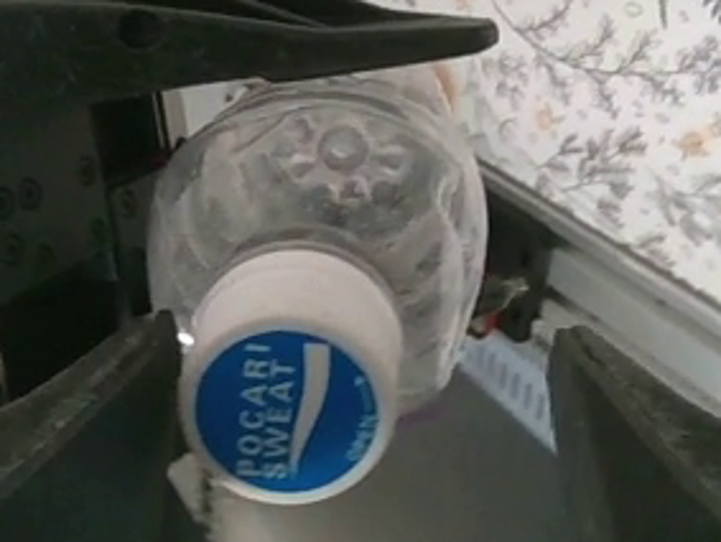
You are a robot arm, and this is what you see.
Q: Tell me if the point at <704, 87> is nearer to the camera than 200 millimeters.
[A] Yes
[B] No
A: [B]
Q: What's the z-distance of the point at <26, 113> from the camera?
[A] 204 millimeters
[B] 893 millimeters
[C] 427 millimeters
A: [A]
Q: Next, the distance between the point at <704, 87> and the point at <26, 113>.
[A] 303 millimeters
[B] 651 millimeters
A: [A]
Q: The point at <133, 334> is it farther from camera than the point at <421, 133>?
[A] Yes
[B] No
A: [B]
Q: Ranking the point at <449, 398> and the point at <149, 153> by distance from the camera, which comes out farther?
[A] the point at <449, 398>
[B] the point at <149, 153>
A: [A]
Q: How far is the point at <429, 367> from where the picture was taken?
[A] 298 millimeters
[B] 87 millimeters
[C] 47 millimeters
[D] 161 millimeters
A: [D]
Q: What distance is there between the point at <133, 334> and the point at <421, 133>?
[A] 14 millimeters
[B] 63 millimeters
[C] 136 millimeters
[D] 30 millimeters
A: [B]
